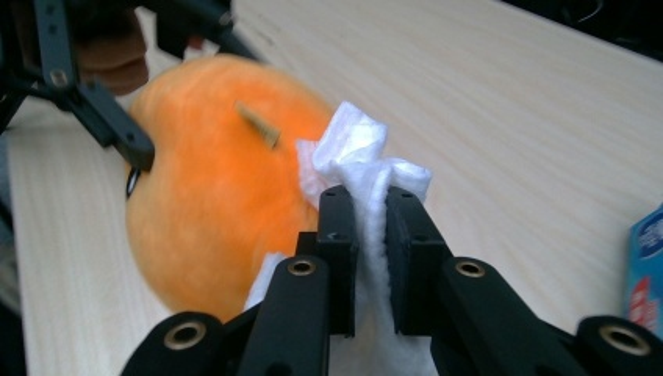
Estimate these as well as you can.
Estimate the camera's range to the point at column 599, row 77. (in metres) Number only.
0.355

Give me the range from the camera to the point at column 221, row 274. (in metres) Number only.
0.110

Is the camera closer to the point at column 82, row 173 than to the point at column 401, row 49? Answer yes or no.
Yes.

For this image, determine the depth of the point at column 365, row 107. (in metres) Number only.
0.313

